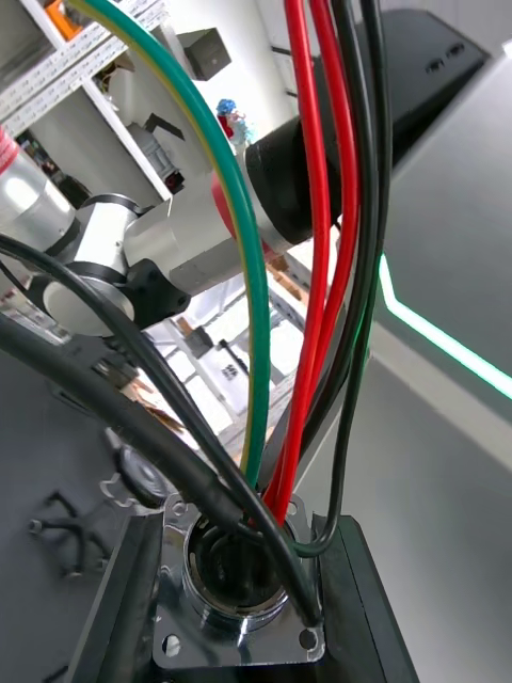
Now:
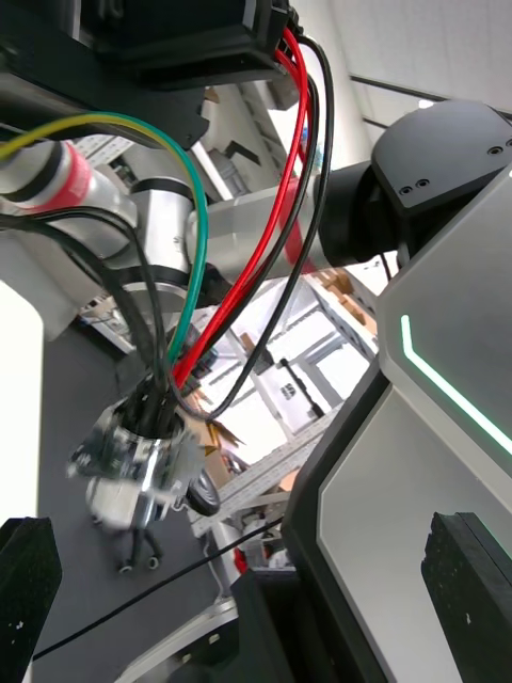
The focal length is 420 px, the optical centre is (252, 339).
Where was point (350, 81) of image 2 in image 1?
[272, 52]
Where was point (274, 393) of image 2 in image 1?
[215, 375]
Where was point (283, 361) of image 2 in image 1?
[222, 342]
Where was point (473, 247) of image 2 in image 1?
[464, 155]
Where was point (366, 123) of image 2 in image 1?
[289, 96]
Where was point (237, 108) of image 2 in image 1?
[154, 77]
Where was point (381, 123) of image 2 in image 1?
hidden
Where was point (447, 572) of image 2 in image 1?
on the gripper
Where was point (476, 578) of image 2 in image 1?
on the gripper
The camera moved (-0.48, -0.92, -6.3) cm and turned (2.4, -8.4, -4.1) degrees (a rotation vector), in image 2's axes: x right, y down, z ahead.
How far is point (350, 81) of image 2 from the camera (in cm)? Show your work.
In image 1: (272, 52)
Lens distortion: small
Corrected for the turn = (272, 52) rotated by (-2.4, 8.4, 4.1) degrees = (353, 76)
Shift in y = 76 − 81 = -5 px, too small to triangulate
Depth ≈ 326.7 cm
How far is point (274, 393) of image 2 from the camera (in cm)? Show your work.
In image 1: (215, 375)
Lens distortion: small
Corrected for the turn = (215, 375) rotated by (-2.4, 8.4, 4.1) degrees = (274, 392)
Shift in y = 392 − 393 = -1 px, too small to triangulate
Depth ≈ 364.9 cm
